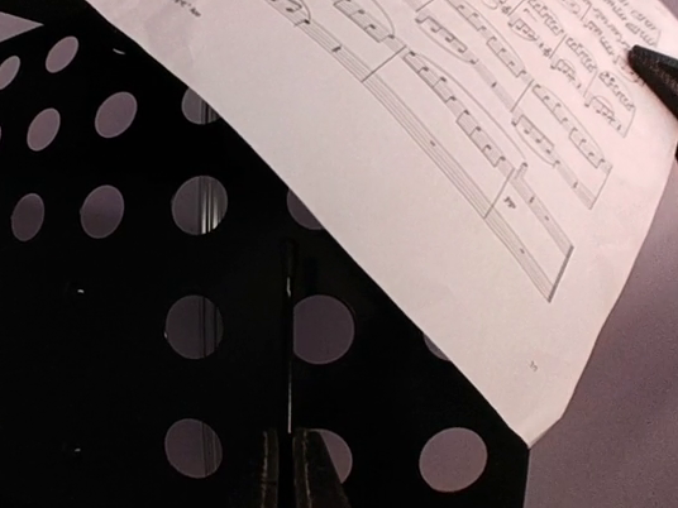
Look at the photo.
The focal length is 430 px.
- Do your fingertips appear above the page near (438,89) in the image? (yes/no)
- No.
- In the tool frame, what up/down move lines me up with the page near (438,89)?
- 70 millimeters up.
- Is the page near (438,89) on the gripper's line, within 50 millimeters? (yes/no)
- No.
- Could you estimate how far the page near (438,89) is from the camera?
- 160 millimeters.
